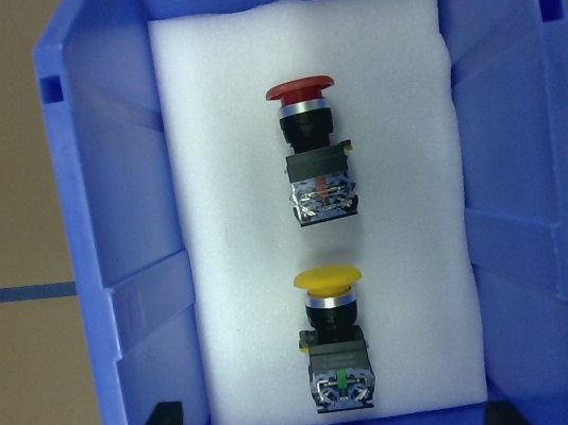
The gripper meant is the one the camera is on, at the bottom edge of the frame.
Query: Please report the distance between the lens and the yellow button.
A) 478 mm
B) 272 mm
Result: B) 272 mm
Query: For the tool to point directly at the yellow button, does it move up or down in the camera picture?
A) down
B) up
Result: B) up
